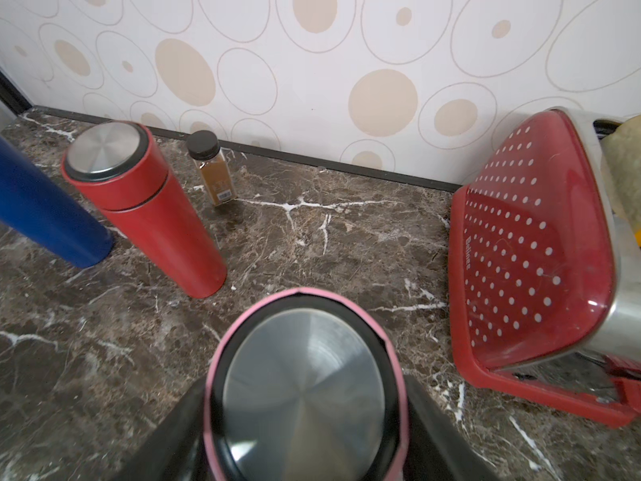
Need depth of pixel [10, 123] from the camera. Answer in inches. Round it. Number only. 20
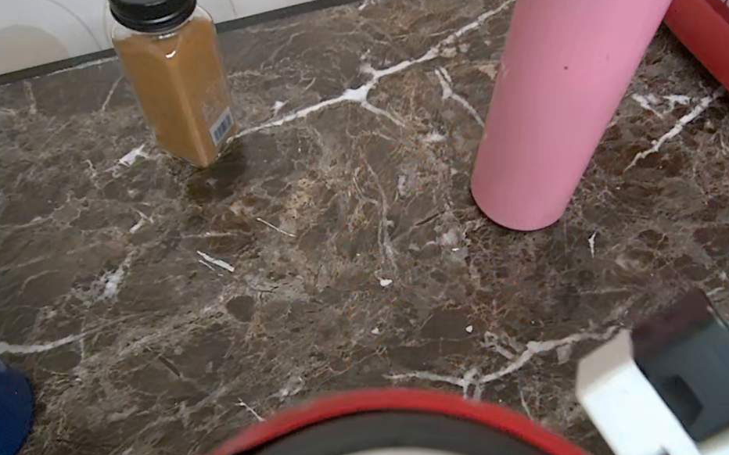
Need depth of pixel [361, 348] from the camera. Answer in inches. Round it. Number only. 12
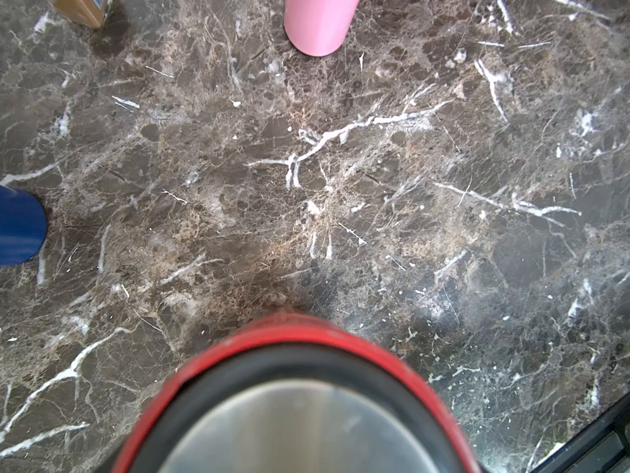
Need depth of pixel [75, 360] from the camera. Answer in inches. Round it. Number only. 9
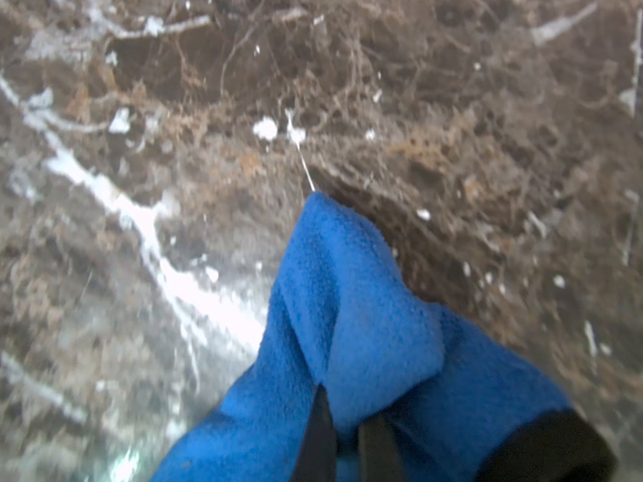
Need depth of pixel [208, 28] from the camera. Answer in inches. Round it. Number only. 5
